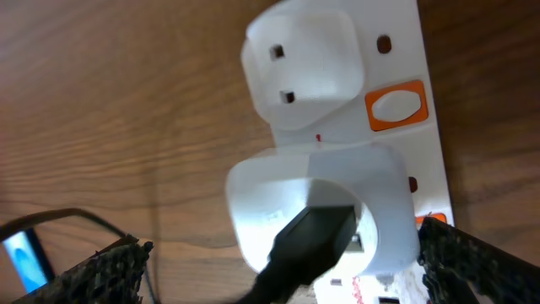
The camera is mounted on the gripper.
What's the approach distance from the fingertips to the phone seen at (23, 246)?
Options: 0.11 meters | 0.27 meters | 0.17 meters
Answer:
0.17 meters
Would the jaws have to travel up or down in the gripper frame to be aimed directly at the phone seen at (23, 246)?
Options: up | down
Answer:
down
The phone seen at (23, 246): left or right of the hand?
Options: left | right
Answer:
left
